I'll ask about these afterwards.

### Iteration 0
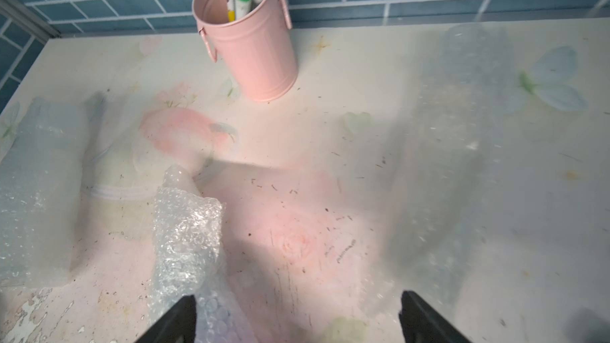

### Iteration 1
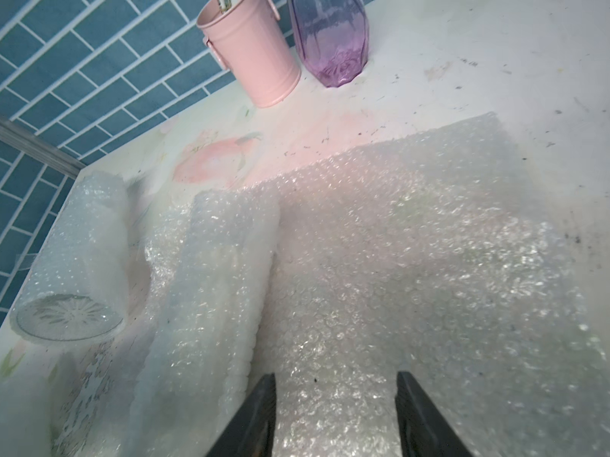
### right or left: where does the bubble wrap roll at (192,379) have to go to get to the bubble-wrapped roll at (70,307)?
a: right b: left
b

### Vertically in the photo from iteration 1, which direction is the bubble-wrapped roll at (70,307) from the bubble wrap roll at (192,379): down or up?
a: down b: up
b

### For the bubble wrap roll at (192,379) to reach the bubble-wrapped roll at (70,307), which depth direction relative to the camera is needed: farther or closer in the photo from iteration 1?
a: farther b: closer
a

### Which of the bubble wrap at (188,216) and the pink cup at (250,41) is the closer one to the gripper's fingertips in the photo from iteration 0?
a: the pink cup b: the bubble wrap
b

